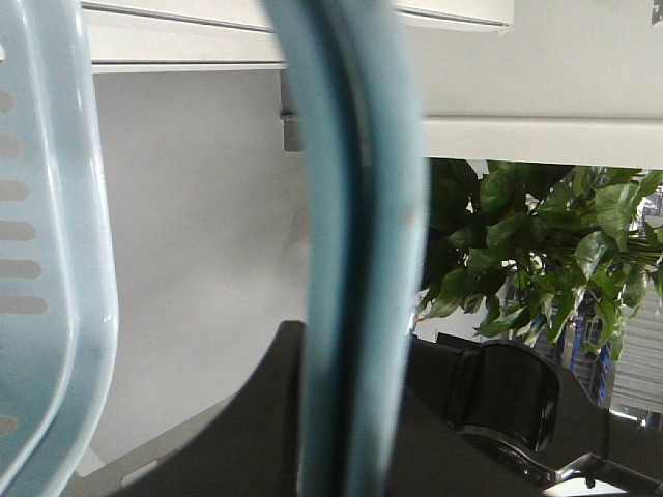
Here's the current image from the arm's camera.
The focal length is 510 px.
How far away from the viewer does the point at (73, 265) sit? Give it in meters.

About 0.210 m

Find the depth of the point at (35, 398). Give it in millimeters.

About 225 mm

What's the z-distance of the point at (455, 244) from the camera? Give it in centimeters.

About 141.3 cm

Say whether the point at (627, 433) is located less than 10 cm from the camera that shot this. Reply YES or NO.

NO

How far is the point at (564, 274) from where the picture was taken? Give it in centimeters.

About 143.8 cm

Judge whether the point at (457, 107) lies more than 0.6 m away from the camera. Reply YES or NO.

YES

